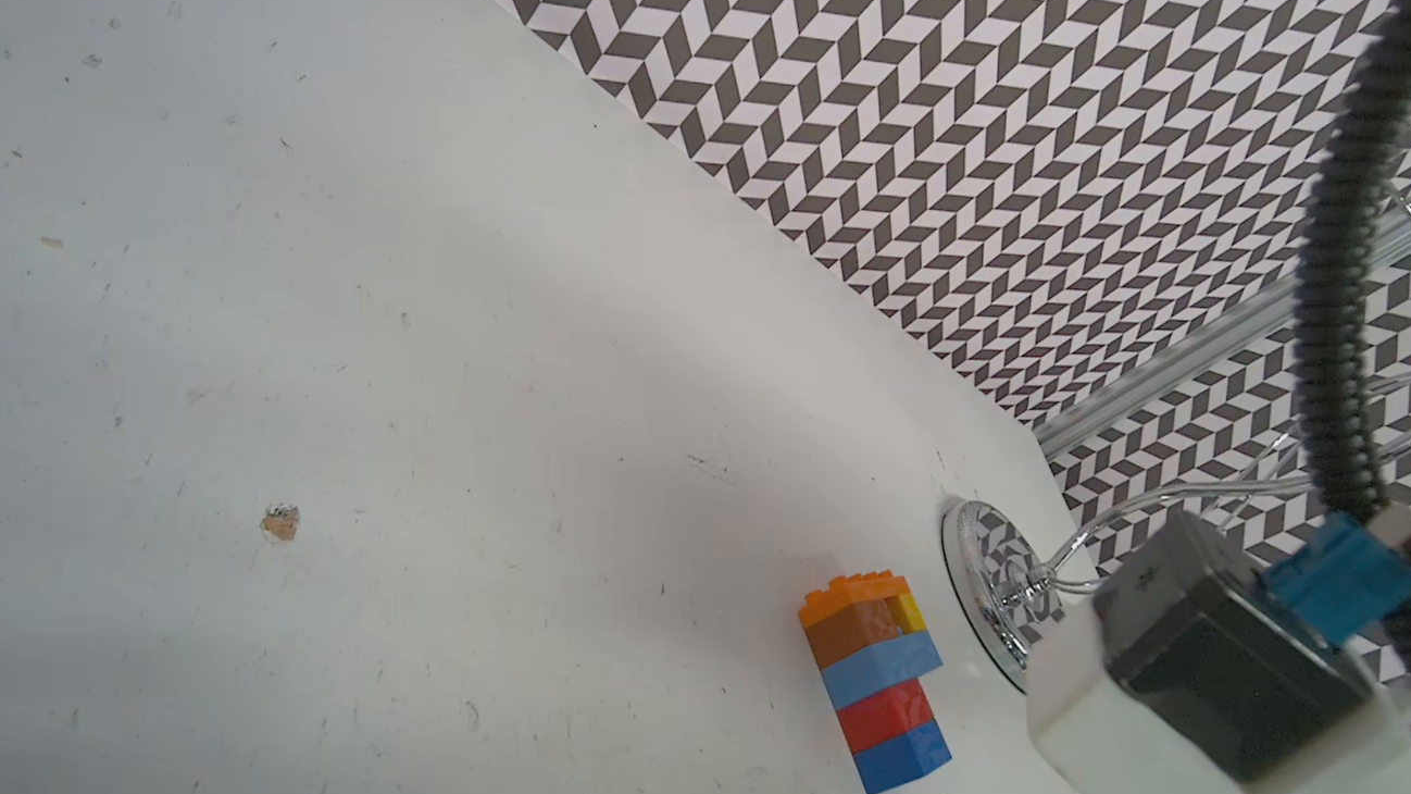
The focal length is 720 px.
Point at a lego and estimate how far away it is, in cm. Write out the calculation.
Location: (908, 758)
Endpoints: (861, 777), (944, 741)
Span in the image = √((944 − 861)² + (777 − 741)²) = 90 px
Physical span ≈ 4.2 cm
Depth = focal length × physical span / span in the image = 720 × 4.2 / 90 = 33.6 cm
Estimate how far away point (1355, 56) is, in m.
0.616
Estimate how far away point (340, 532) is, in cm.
22.4
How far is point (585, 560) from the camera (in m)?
0.288
